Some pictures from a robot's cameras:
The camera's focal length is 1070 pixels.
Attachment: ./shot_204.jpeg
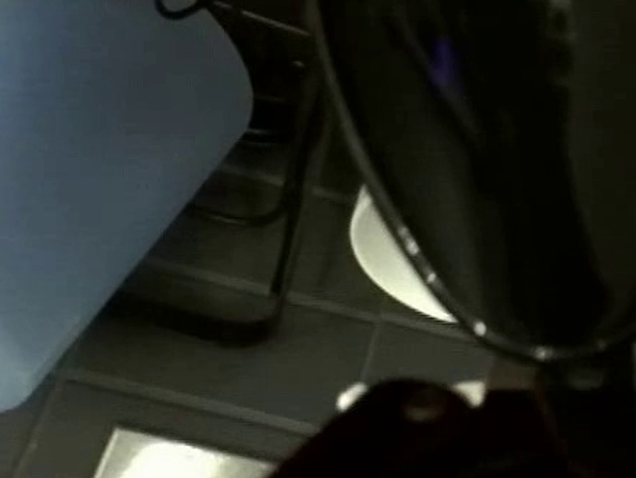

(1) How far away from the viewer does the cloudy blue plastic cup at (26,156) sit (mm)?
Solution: Looks like 304 mm.
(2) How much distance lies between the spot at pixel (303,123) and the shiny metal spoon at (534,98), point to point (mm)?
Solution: roughly 250 mm
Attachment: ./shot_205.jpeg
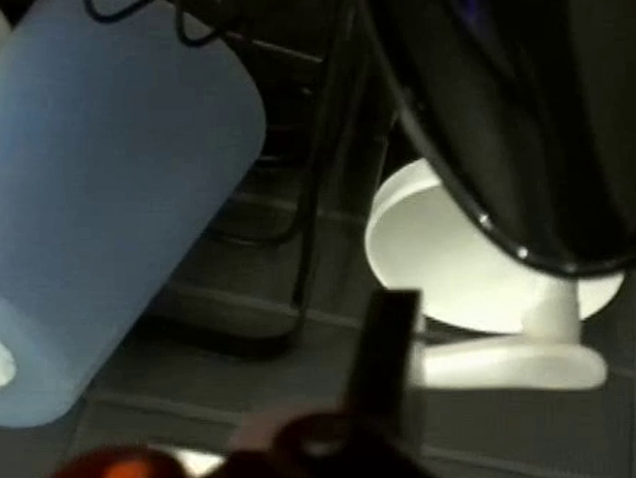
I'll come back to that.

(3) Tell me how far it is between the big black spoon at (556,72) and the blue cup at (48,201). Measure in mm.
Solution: Approximately 208 mm.
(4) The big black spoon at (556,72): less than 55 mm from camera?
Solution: no
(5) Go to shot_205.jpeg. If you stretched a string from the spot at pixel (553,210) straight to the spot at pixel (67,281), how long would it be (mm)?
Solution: Close to 198 mm.
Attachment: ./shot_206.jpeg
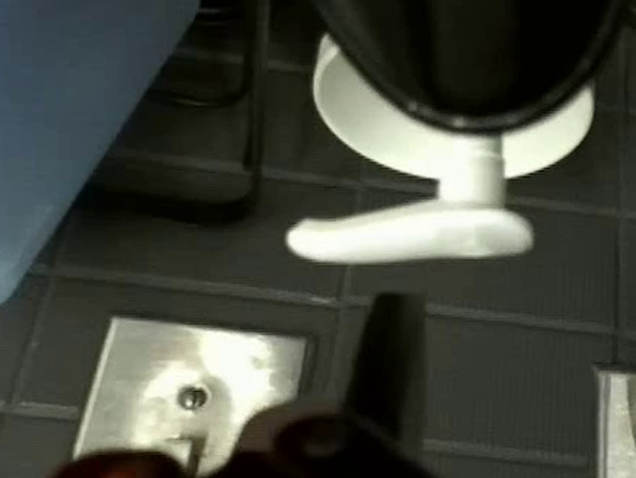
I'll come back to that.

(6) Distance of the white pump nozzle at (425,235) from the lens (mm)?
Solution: Its depth is about 172 mm.
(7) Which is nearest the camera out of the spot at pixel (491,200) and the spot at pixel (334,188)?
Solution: That's the spot at pixel (491,200).
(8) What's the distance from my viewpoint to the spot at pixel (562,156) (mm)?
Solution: Roughly 398 mm.
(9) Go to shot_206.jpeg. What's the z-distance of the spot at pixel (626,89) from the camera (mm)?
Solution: Somewhere near 412 mm.
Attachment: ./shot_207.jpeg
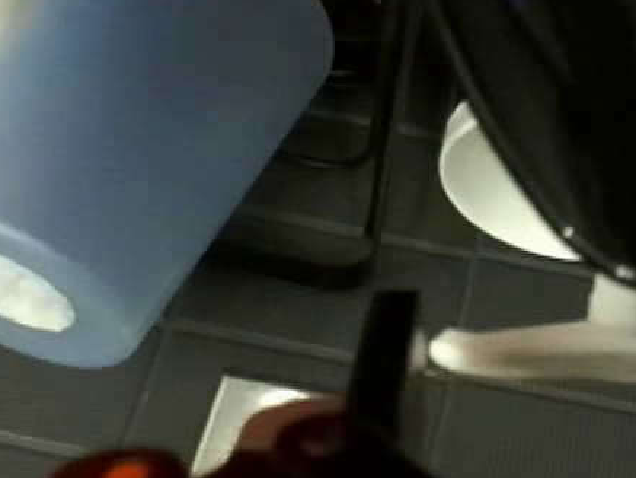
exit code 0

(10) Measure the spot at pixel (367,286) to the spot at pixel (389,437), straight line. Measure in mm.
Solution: I get 250 mm.
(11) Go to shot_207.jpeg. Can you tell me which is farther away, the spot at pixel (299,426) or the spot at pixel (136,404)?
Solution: The spot at pixel (136,404) lies farther out.
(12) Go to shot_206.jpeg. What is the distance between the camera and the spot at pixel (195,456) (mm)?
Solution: The spot at pixel (195,456) sits about 344 mm away.
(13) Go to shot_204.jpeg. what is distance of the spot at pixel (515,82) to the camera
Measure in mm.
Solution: It's about 119 mm away.
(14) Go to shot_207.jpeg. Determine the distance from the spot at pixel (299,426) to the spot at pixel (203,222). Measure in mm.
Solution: Just about 205 mm.
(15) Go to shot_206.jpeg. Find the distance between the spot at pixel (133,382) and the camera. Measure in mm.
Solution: Depth: 356 mm.
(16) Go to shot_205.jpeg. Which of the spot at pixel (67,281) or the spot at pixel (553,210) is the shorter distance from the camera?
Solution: Going with the spot at pixel (553,210).
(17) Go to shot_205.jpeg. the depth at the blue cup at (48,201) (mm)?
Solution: Roughly 317 mm from the viewpoint.
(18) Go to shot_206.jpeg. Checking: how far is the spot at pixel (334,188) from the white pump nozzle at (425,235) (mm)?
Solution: About 216 mm.
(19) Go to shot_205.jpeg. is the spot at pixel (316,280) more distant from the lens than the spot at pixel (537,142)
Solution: yes
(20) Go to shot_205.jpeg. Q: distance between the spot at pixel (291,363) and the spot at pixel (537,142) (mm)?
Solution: That's roughly 265 mm.
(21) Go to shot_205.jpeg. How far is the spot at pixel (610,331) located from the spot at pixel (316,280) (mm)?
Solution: Straight line: 118 mm.
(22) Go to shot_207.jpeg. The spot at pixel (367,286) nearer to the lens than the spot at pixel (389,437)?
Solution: no
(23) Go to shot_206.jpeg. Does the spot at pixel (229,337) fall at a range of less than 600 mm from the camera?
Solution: yes
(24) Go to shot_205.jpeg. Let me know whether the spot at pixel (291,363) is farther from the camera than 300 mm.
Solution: yes
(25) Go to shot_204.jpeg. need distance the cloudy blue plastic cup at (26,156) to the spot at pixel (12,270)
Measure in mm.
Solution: That's roughly 33 mm.
